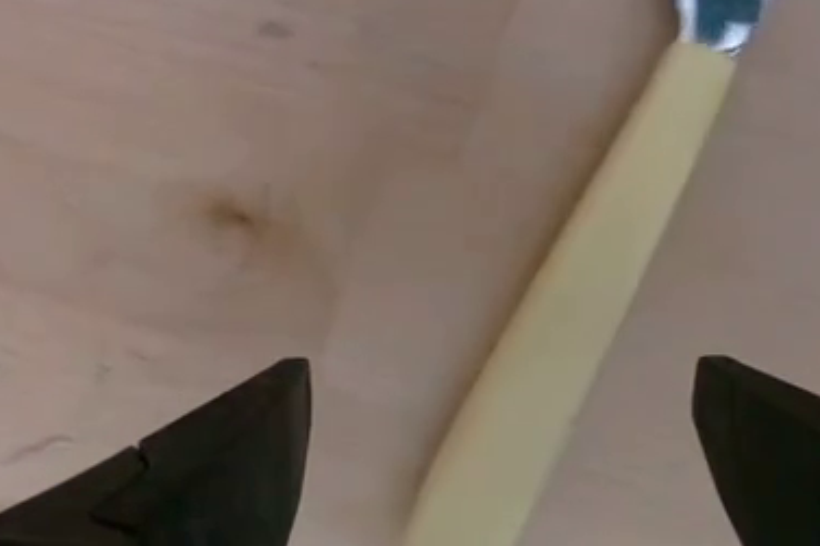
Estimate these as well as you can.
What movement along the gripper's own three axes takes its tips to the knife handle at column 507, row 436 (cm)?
It needs 0.4 cm to the right, 2.6 cm down and 2.4 cm forward.

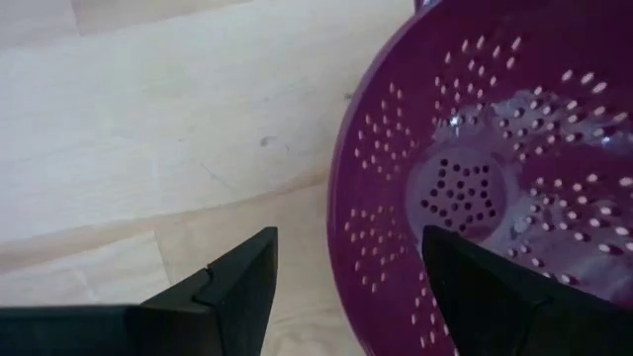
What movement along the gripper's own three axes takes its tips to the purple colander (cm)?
It needs 6.9 cm to the right, 1.7 cm up and 5.1 cm forward.

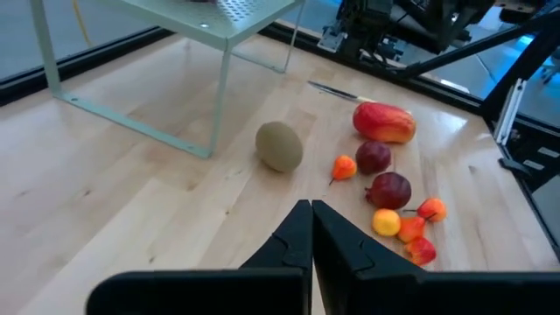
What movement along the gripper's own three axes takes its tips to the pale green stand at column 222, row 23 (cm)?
It needs 7.1 cm to the left, 8.8 cm up and 21.7 cm forward.

